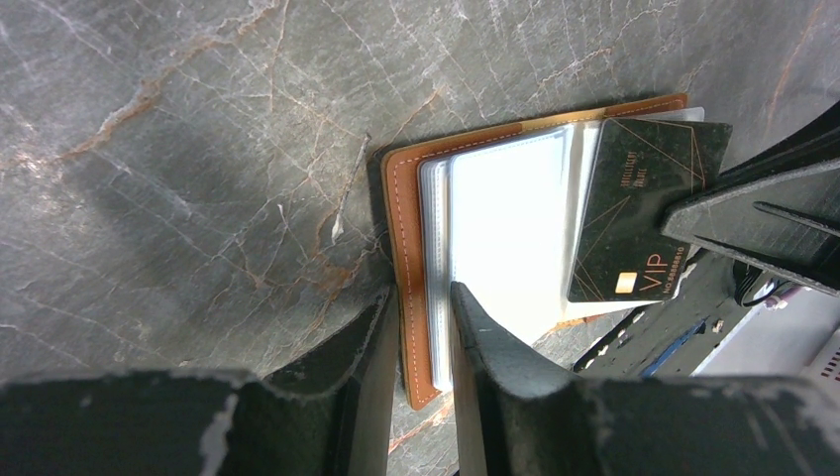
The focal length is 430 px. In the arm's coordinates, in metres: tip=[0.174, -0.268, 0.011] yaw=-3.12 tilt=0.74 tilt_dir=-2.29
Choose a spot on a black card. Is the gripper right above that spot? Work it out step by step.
Black card: pixel (657, 156)
Where the gripper would land: (420, 292)
Gap right in the picture ~ 0.105 m
Gap up in the picture ~ 0.040 m
Picture right, in the arm's axes = (cos(yaw), sin(yaw)) = (cos(-3.12), sin(-3.12)) = (-1.000, -0.022)
Picture up, in the arm's axes = (-sin(yaw), cos(yaw)) = (0.022, -1.000)
Move = gap right * picture right + gap up * picture up = 0.105 * (-1.000, -0.022) + 0.040 * (0.022, -1.000) = (-0.104, -0.042) m
New position = tip + move = (0.174, -0.268) + (-0.104, -0.042) = (0.070, -0.310) m
Length of the move = sqrt((-0.104)**2 + (-0.042)**2) = 0.112 m
Lined up (within 0.02 m)? 0.112 >= 0.02, so no
